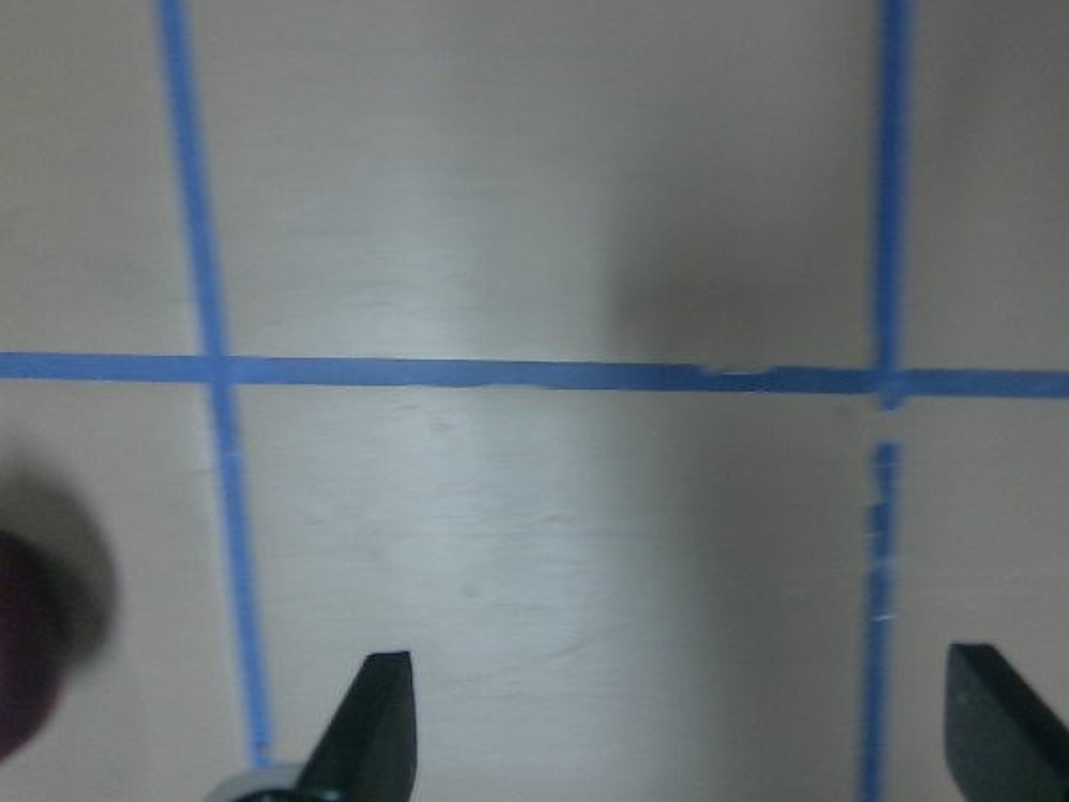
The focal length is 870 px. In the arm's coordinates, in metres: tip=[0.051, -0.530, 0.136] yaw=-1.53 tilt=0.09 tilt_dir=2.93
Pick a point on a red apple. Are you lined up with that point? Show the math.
Red apple: pixel (31, 612)
Spot straight below the gripper: (655, 432)
Error right in the picture ≈ -0.224 m
Error up in the picture ≈ -0.059 m
Picture right, in the arm's axes = (cos(yaw), sin(yaw)) = (cos(-1.53), sin(-1.53)) = (0.041, -0.999)
Picture up, in the arm's axes = (-sin(yaw), cos(yaw)) = (0.999, 0.041)
Move = error right · picture right + error up · picture up = -0.224 · (0.041, -0.999) + (-0.059) · (0.999, 0.041) = (-0.068, 0.221) m
Goal = tip + move = (0.051, -0.530) + (-0.068, 0.221) = (-0.017, -0.309) m
Length of the move = √((-0.068)² + 0.221²) = 0.231 m
Lined up (within 0.02 m)? 0.231 ≥ 0.02, so no
